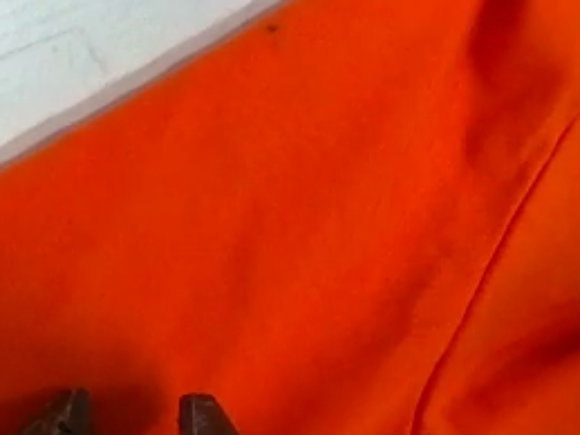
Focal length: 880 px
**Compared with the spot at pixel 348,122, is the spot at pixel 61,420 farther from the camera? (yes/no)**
No

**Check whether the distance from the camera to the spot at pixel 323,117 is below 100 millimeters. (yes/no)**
No

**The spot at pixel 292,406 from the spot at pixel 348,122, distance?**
The distance is about 55 millimeters.

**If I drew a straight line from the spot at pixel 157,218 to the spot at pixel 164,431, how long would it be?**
Roughly 38 millimeters in a straight line.

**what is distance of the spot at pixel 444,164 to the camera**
Depth: 193 millimeters.

